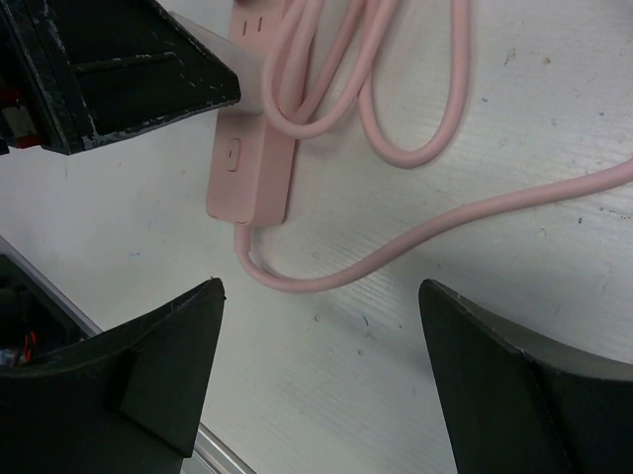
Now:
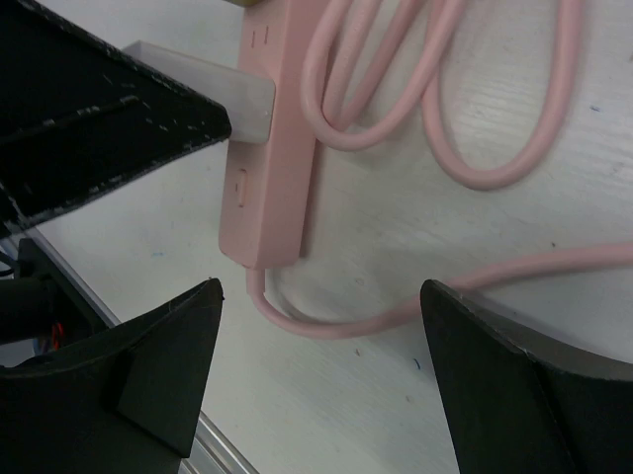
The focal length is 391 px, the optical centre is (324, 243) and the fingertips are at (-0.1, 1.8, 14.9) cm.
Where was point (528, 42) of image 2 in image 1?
[435, 53]
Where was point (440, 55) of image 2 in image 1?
[372, 61]
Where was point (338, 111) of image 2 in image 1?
[293, 107]
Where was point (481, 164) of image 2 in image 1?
[406, 146]
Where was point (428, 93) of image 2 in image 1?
[363, 93]
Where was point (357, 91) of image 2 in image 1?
[308, 95]
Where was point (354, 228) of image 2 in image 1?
[310, 210]
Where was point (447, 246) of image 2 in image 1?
[384, 217]
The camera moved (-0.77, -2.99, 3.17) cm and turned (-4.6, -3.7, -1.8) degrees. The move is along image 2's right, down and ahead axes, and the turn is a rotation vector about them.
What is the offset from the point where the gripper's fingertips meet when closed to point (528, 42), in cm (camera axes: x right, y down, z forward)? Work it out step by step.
Match in image 1: (435, 53)
Lens distortion: small
Corrected for the turn = (435, 53) rotated by (4.6, 3.7, 1.8) degrees = (475, 12)
Shift in x = 475 - 528 = -53 px
Pixels from centre = 475 - 324 = 151 px
Depth = (focal length × move right - pixels from centre × move ahead) / shift = (391 × (-0.77) - 151 × 3.17) / (-53) = (-301.07 - 478.67) / (-53) = -779.74 / (-53) = 14.7 cm
Right of the camera ≈ 7.8 cm
Down from the camera ≈ -7.7 cm
From the fingertips = (right, down, depth) - fingertips = (7.8, -7.7, 14.7) - (-0.1, 1.8, 14.9) = (7.9, -9.5, -0.2) cm
Would closing now pinch that exact spot? no
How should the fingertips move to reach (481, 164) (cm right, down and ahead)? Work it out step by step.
Match in image 1: (406, 146)
Lens distortion: small
Corrected for the turn = (406, 146) rotated by (4.6, 3.7, 1.8) degrees = (439, 113)
Shift in y = 113 - 164 = -51 px
Pixels from centre = 113 - 243 = -130 px
Depth = (focal length × move down - pixels from centre × move ahead) / shift = (391 × (-2.99) - (-130) × 3.17) / (-51) = (-1169.09 - (-412.1)) / (-51) = -756.99 / (-51) = 14.8 cm
Right of the camera = (x - centre x) × depth / focal length = (481 - 324) × 14.8 / 391 = 5.9 cm
Down from the camera = (y - centre y) × depth / focal length = (164 - 243) × 14.8 / 391 = -3.0 cm
From the fingertips = (right, down, depth) - fingertips = (5.9, -3.0, 14.8) - (-0.1, 1.8, 14.9) = (6.0, -4.8, -0.1) cm
Would closing now pinch that exact spot? no
